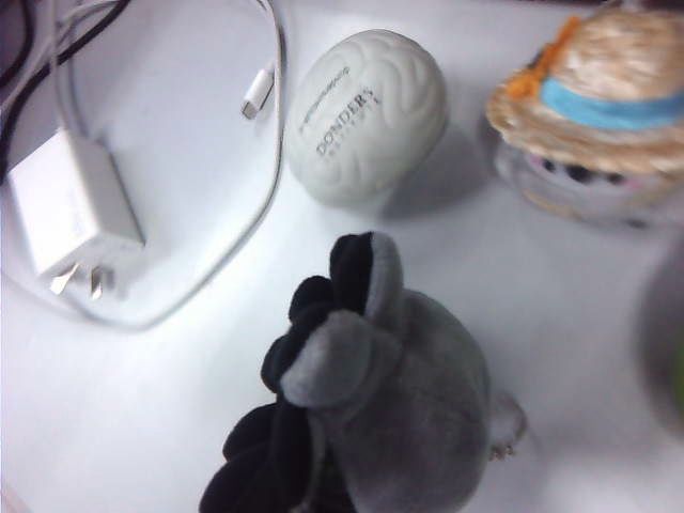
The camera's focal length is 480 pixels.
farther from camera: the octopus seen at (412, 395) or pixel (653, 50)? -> pixel (653, 50)
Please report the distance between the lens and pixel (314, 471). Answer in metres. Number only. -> 0.086
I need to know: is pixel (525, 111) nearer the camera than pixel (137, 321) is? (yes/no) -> yes
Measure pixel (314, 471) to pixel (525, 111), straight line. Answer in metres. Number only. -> 0.121
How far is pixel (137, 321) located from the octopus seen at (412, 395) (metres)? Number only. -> 0.193
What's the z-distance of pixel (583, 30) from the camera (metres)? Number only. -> 0.139
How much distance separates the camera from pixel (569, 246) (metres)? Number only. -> 0.187
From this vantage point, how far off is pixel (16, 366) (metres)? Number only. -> 0.274
